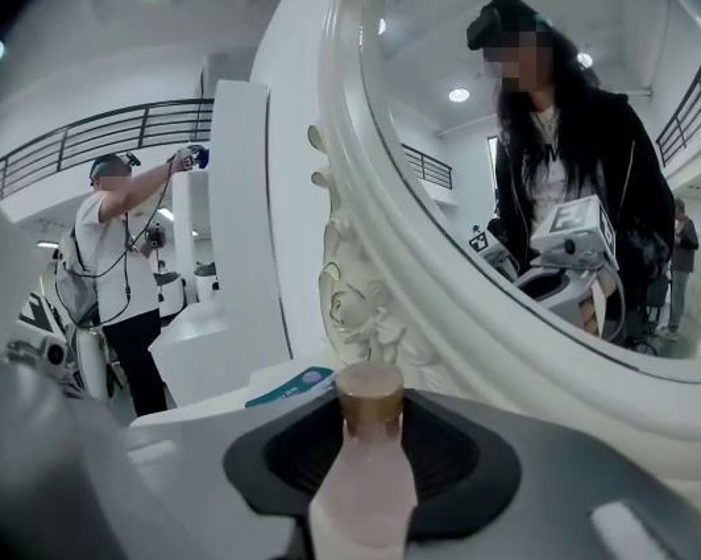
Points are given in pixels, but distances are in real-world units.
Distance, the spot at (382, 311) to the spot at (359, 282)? 1.5 inches.
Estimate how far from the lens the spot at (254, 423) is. 2.5 inches.
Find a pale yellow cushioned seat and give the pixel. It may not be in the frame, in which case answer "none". none
